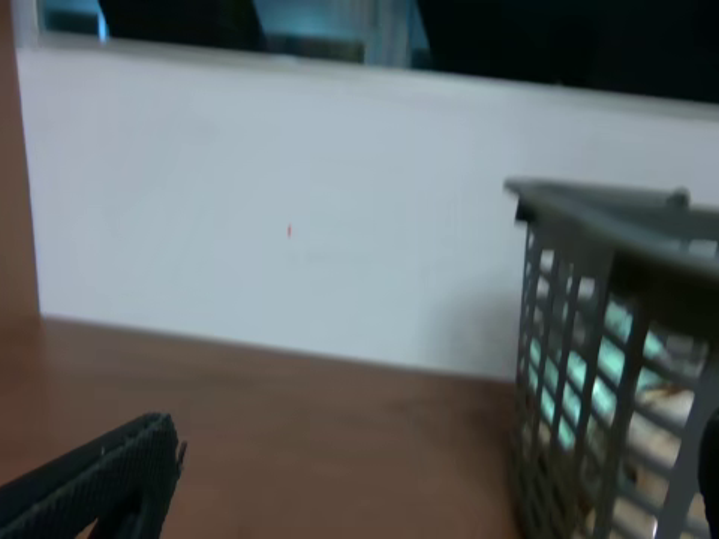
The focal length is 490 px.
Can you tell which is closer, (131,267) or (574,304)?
(574,304)

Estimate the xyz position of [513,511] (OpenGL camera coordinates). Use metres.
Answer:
(0.134, -0.211, -0.410)

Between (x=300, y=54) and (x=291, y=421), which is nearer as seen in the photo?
(x=291, y=421)

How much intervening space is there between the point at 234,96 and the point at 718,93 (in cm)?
58.6

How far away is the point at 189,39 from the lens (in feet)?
2.075

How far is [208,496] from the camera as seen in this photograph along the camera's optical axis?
0.412 metres

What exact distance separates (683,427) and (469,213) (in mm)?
430

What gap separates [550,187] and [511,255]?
21.0 centimetres

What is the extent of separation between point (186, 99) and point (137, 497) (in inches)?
24.33

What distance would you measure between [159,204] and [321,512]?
0.453 meters

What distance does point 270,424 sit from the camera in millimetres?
513

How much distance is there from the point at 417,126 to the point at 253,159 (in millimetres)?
210

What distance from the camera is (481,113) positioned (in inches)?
22.39

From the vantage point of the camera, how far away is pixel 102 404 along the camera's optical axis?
1.734 feet

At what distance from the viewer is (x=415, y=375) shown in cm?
63.7

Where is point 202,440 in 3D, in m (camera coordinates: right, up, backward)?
(-0.149, -0.165, -0.483)

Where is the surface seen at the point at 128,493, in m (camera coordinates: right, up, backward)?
(-0.040, -0.039, -0.088)

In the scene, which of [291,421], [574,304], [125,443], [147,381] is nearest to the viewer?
[125,443]

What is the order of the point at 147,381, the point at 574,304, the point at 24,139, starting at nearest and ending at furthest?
the point at 574,304
the point at 147,381
the point at 24,139

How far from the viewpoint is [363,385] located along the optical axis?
60.3cm

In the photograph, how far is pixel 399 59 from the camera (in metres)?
0.592

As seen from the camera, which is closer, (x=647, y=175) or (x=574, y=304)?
(x=574, y=304)

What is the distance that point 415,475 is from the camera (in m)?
0.449
